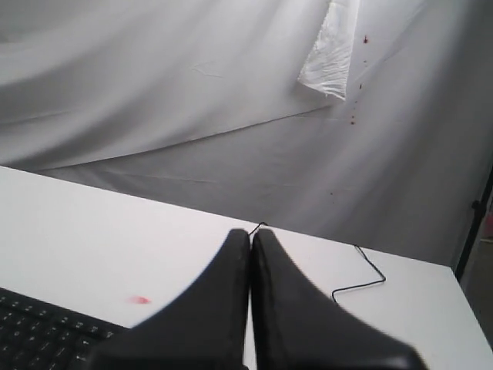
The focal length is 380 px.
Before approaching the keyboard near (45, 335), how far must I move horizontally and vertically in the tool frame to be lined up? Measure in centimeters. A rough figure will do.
Left: 21cm, then down: 23cm.
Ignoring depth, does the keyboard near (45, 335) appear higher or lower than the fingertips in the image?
Lower.
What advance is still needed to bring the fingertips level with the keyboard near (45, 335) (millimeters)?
About 220mm.
